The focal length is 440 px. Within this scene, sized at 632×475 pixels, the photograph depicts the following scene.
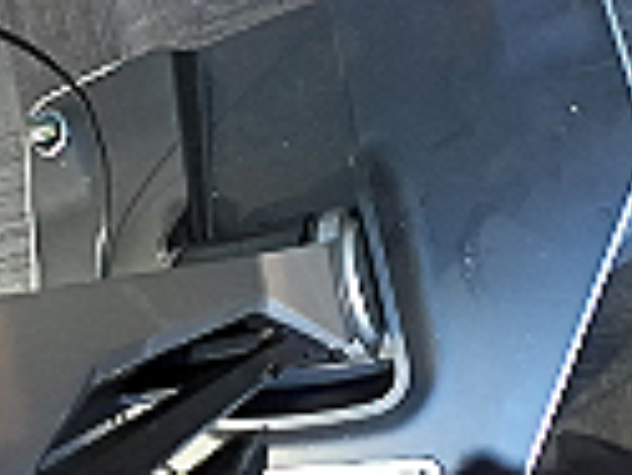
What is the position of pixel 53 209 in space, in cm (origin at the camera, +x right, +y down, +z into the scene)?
(-31.7, -3.3, 55.2)

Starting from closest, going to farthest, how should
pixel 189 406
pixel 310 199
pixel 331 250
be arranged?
pixel 189 406 → pixel 331 250 → pixel 310 199

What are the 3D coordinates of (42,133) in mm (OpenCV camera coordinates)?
(-324, -123, 544)

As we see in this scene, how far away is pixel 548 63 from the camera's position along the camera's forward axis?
1.190 feet

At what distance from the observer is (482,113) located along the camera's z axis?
0.379 meters

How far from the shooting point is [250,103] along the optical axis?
508 millimetres

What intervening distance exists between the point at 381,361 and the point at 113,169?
1.224 feet

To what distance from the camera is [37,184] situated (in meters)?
0.562

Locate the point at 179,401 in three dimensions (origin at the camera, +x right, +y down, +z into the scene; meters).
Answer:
(-0.054, 0.065, 0.177)

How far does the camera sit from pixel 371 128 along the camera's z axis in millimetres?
415

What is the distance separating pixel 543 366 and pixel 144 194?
17.16 inches

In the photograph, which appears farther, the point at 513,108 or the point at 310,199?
the point at 310,199

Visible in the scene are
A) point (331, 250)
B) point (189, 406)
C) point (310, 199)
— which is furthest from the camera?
point (310, 199)

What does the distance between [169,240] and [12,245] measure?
27.18 inches

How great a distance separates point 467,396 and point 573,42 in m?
0.310

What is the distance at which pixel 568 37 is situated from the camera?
35.8cm

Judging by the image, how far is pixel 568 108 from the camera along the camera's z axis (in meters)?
0.355

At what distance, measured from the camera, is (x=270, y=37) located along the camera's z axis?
0.515m

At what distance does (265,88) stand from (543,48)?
28.6cm

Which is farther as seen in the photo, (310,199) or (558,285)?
(310,199)

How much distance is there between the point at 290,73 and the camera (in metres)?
0.494

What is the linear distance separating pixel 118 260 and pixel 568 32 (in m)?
0.499

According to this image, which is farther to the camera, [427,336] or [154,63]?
[154,63]
